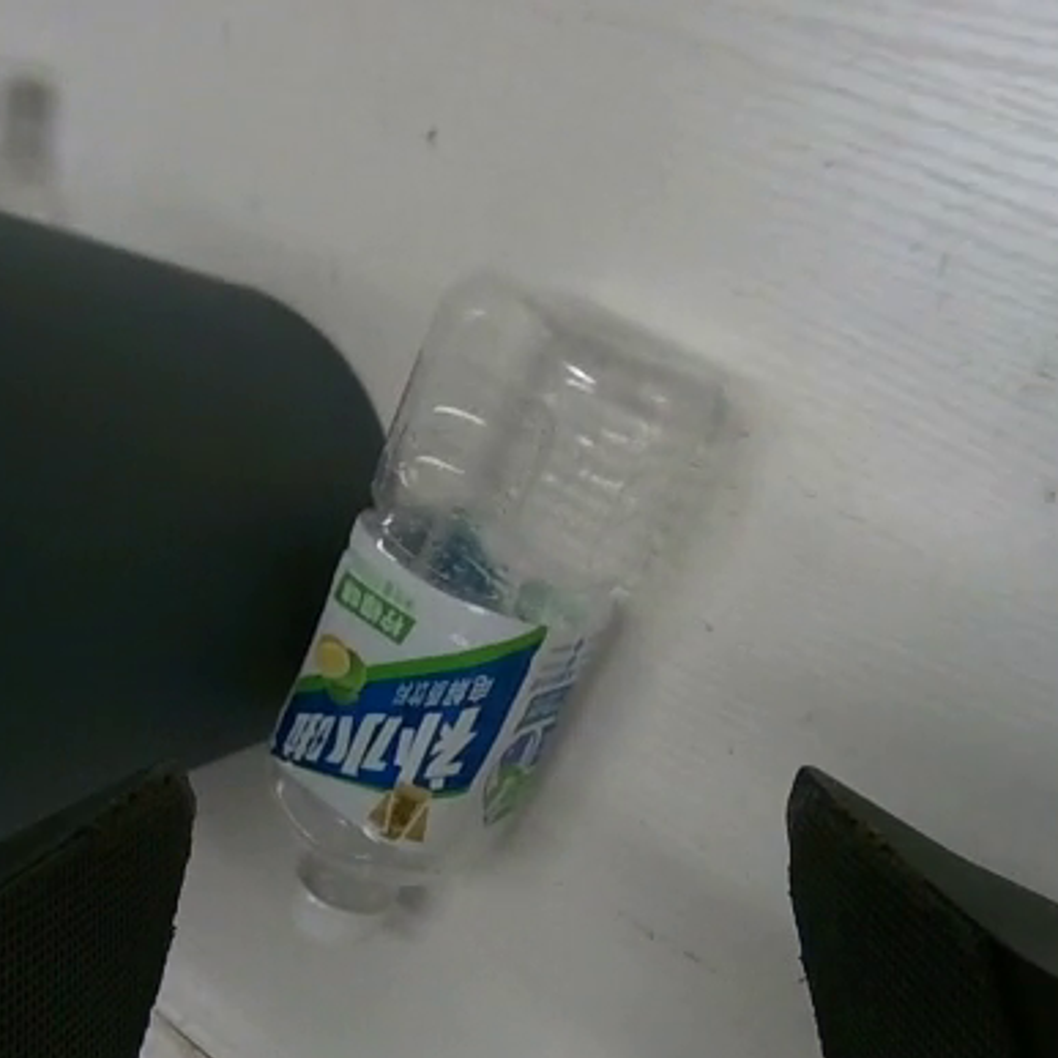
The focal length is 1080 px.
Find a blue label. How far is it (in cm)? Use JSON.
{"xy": [416, 723], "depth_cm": 27.1}
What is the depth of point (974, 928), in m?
0.089
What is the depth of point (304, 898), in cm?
32.1
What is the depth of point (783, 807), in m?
0.296
